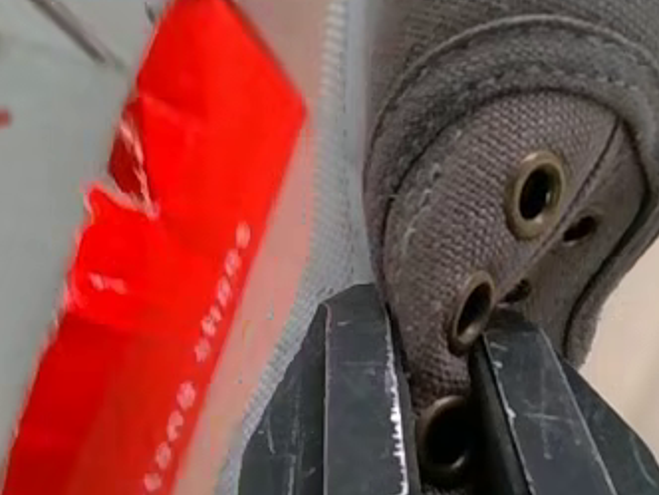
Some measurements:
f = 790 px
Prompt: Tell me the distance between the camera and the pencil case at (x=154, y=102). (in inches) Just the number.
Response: Not in frame

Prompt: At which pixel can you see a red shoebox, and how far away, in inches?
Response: (x=112, y=390), 7.1 inches

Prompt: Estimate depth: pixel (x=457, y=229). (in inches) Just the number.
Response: 3.2

